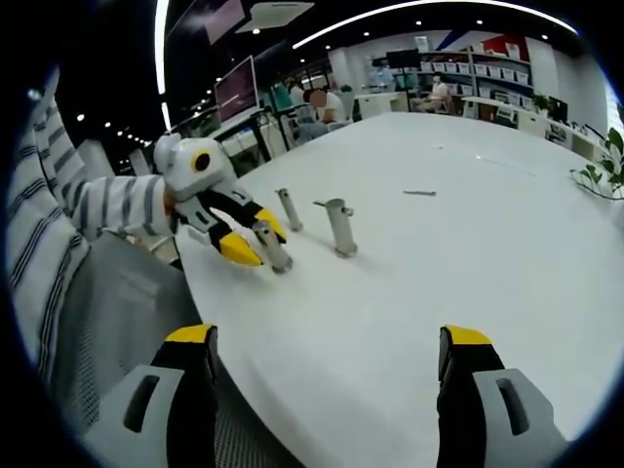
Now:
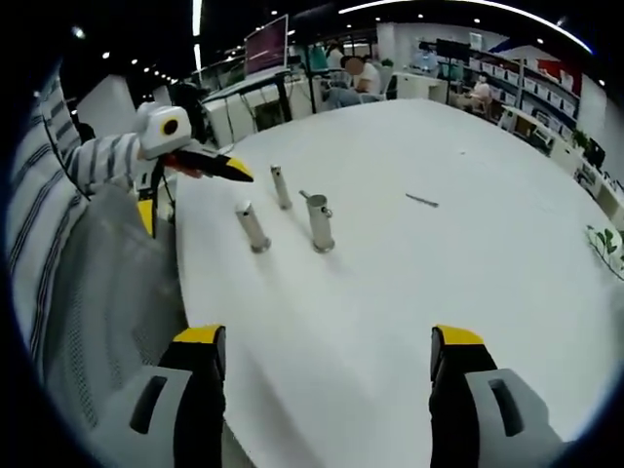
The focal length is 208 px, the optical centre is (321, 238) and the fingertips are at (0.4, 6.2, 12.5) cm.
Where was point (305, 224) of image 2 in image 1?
[324, 235]
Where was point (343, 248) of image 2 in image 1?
[366, 248]
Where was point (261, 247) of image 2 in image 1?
[283, 267]
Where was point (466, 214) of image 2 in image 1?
[461, 195]
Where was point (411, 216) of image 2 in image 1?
[414, 209]
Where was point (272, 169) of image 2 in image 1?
[279, 192]
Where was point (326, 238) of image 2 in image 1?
[348, 243]
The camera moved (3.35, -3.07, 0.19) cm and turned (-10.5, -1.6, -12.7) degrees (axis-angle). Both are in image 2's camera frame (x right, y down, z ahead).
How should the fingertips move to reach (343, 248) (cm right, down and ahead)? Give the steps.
In image 1: (366, 248)
Lens distortion: small
With the camera's turn undone = (366, 248) rotated by (10.5, 1.6, 12.7) degrees = (373, 220)
Parallax in x = 373 - 343 = 30 px
Pixels from centre = 373 - 321 = 52 px
Depth = (focal length × move right - pixels from centre × move ahead) / parallax = (208 × 3.35 - 52 × 0.19) / 30 = (696.8 - 9.88) / 30 = 686.92 / 30 = 22.9 cm
Right of the camera = (x - centre x) × depth / focal length = (343 - 321) × 22.9 / 208 = 2.4 cm
Down from the camera = (y - centre y) × depth / focal length = (248 - 238) × 22.9 / 208 = 1.1 cm
From the fingertips = (right, down, depth) - fingertips = (2.4, 1.1, 22.9) - (0.4, 6.2, 12.5) = (2.0, -5.1, 10.4) cm
Between the fingers? no
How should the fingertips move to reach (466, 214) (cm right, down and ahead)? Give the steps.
In image 1: (461, 195)
Lens distortion: significant, but it mostly cancels in the depth
With the camera's turn undone = (461, 195) rotated by (10.5, 1.6, 12.7) degrees = (487, 188)
Parallax in y = 188 - 214 = -26 px
Pixels from centre = 188 - 238 = -50 px
Depth = (focal length × move down - pixels from centre × move ahead) / parallax = (208 × (-3.07) - (-50) × 0.19) / (-26) = (-638.56 - (-9.5)) / (-26) = -629.06 / (-26) = 24.2 cm
Right of the camera ≈ 20.6 cm
Down from the camera ≈ -3.4 cm
From the fingertips = (right, down, depth) - fingertips = (20.6, -3.4, 24.2) - (0.4, 6.2, 12.5) = (20.2, -9.6, 11.7) cm
Between the fingers? no
